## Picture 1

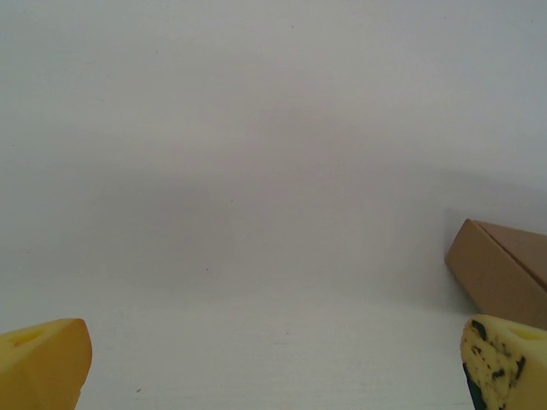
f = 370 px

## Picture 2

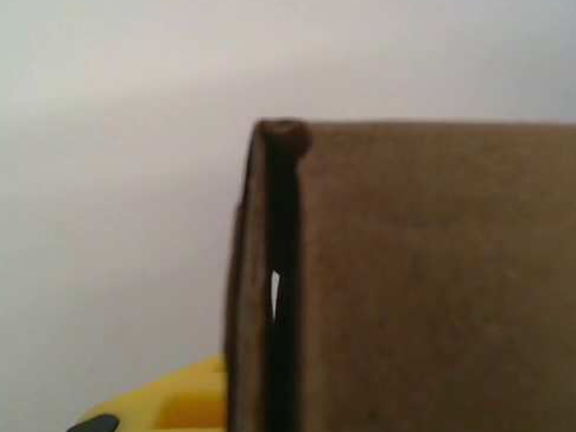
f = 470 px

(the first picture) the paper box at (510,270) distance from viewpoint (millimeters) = 221
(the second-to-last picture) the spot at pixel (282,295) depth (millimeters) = 250
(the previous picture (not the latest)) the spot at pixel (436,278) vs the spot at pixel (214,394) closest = spot at pixel (214,394)
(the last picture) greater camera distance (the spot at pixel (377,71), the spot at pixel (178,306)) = spot at pixel (377,71)
